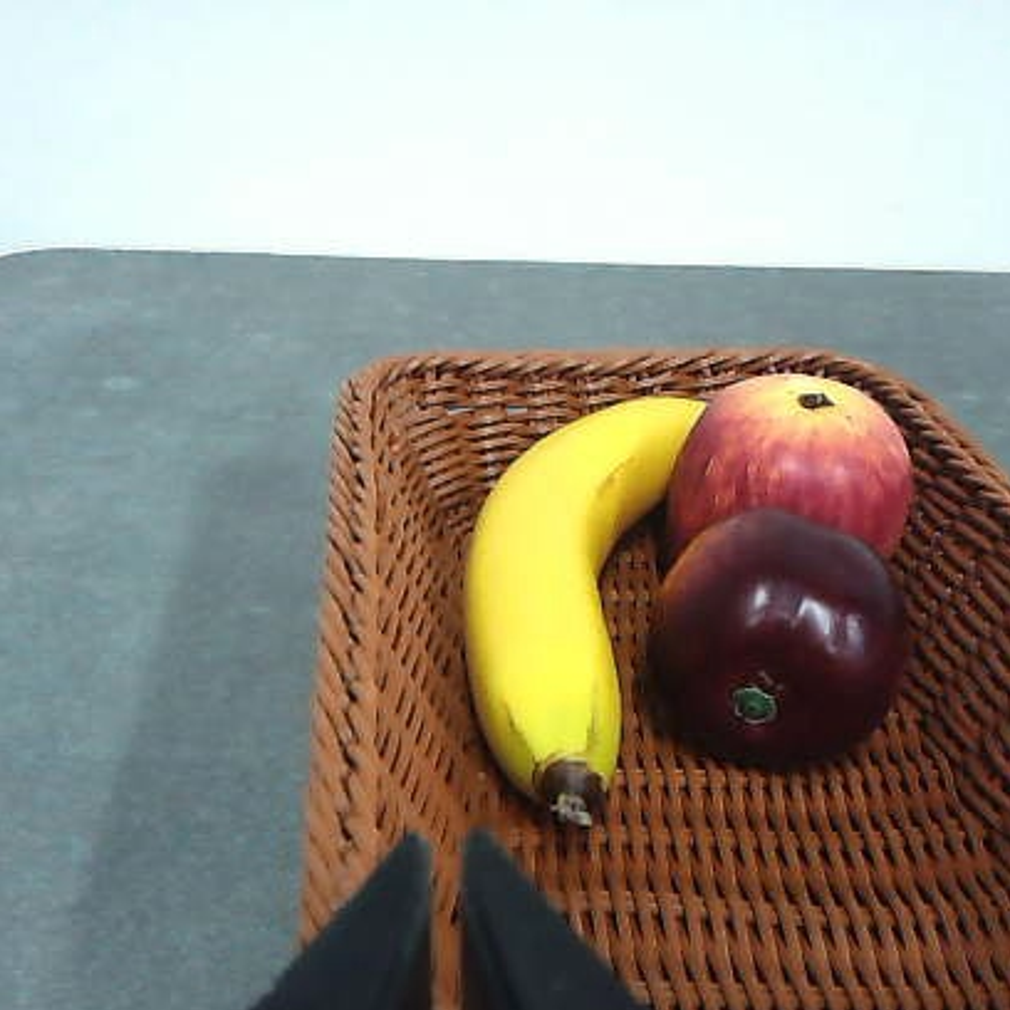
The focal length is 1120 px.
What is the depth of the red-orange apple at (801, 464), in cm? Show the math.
True size ~ 6.6 cm
Edge pixels: (677, 461), (913, 467)
Size in the image = sqrt((913 - 677)**2 + (467 - 461)**2) = 236 px
Depth = focal length * true size / size in the image = 1120 * 6.6 / 236 = 31.3 cm
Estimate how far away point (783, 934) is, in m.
0.251
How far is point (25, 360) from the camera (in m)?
0.546
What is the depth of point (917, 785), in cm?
29.2
